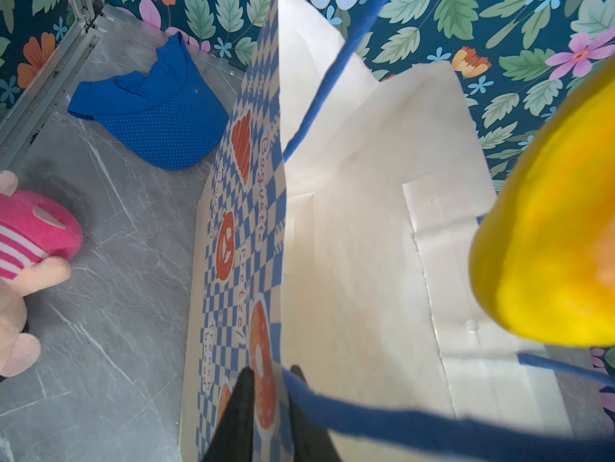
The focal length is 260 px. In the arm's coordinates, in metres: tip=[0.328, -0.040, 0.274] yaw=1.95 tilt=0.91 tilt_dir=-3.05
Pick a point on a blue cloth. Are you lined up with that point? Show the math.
Blue cloth: pixel (160, 111)
Going straight down, the gripper lands at: (270, 383)
Gap right in the image ≈ -0.081 m
Gap up in the image ≈ 0.288 m
Image right, in the arm's axes = (cos(yaw), sin(yaw)) = (cos(1.95), sin(1.95)) = (-0.370, 0.929)
Image up, in the arm's axes = (-sin(yaw), cos(yaw)) = (-0.929, -0.370)
Move = gap right × image right + gap up × image up = -0.081 × (-0.370, 0.929) + 0.288 × (-0.929, -0.370) = (-0.238, -0.182) m
Goal = tip + move = (0.328, -0.040) + (-0.238, -0.182) = (0.090, -0.222) m
Distance to move = √((-0.238)² + (-0.182)²) = 0.300 m
Lined up (within 0.02 m)? 0.300 ≥ 0.02, so no
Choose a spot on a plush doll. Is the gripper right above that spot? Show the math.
Plush doll: pixel (10, 248)
Going straight down, the gripper lands at: (270, 383)
Gap right in the image ≈ -0.178 m
Gap up in the image ≈ 0.090 m
Image right, in the arm's axes = (cos(yaw), sin(yaw)) = (cos(1.95), sin(1.95)) = (-0.370, 0.929)
Image up, in the arm's axes = (-sin(yaw), cos(yaw)) = (-0.929, -0.370)
Move = gap right × image right + gap up × image up = -0.178 × (-0.370, 0.929) + 0.090 × (-0.929, -0.370) = (-0.018, -0.199) m
Goal = tip + move = (0.328, -0.040) + (-0.018, -0.199) = (0.310, -0.239) m
Distance to move = √((-0.018)² + (-0.199)²) = 0.200 m
Lined up (within 0.02 m)? 0.200 ≥ 0.02, so no
